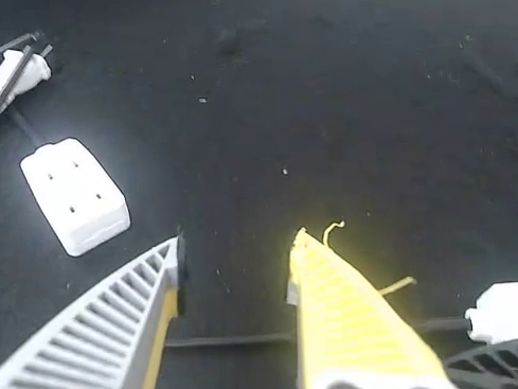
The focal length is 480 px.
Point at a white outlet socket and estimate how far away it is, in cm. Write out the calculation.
Location: (74, 196)
Edge pixels: (42, 213), (107, 173)
Span in the image = sqrt((107 - 42)^2 + (213 - 173)^2) = 76 px
Actual span ≈ 3.2 cm
Distance = focal length * actual span / span in the image = 480 * 3.2 / 76 = 20.2 cm
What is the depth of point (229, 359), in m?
0.187
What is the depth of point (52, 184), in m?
0.207
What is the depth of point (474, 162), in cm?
26.2
